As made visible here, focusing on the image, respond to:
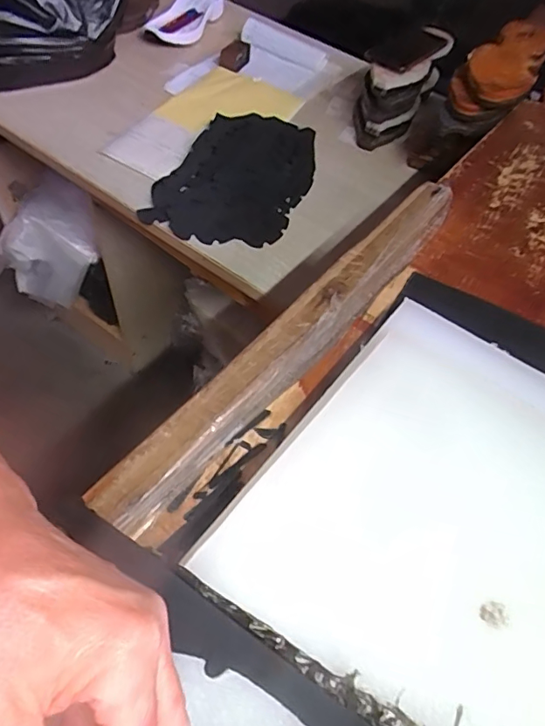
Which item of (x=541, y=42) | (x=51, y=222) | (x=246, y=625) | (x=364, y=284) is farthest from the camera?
(x=51, y=222)

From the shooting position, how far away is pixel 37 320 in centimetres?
151.2

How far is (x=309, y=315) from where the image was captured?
395mm

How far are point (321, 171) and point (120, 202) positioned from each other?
0.347 m

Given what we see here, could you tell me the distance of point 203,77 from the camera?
999mm

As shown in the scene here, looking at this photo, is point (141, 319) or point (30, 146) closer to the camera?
point (30, 146)

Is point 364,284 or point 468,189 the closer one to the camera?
point 364,284

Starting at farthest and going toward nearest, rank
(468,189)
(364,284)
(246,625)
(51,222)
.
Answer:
(51,222), (468,189), (364,284), (246,625)

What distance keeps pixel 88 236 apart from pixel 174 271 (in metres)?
0.218

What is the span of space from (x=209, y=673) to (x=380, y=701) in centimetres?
8.3

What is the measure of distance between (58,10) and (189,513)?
0.908 metres

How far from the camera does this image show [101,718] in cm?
17.1

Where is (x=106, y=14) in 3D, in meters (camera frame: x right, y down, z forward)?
(-0.291, -0.610, 0.870)

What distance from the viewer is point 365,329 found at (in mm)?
423

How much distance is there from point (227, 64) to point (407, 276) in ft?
2.744

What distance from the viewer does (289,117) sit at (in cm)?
90.9

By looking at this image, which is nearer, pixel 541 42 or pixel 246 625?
pixel 246 625

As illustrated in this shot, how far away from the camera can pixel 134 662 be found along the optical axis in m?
0.171

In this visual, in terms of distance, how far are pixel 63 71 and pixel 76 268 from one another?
441 millimetres

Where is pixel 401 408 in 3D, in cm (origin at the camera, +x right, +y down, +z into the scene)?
(8.8, 3.1, 34.1)

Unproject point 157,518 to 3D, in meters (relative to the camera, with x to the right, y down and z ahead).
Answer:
(-0.075, 0.102, 0.325)

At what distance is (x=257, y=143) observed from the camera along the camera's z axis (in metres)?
0.829

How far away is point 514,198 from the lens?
0.533m
